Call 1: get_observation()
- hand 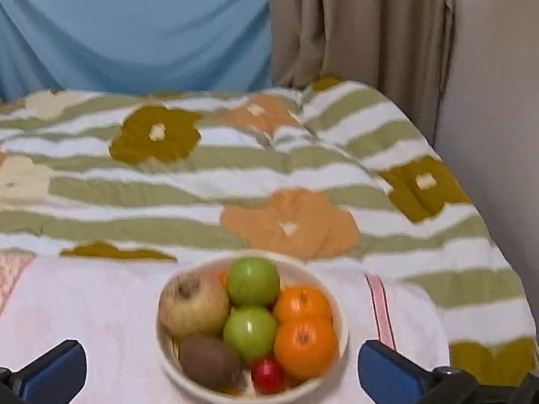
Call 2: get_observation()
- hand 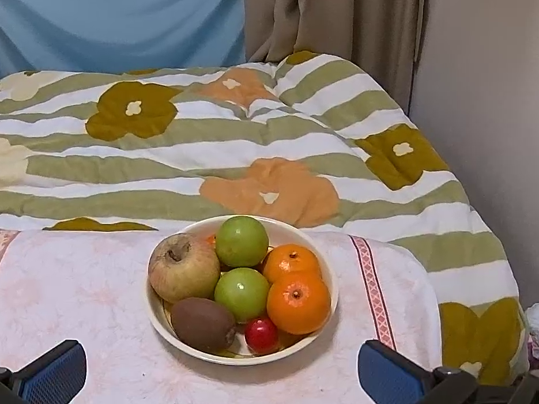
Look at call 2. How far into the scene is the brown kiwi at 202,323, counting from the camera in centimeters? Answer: 39.0
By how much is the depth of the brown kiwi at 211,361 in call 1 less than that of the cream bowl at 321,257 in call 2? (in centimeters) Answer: 8.1
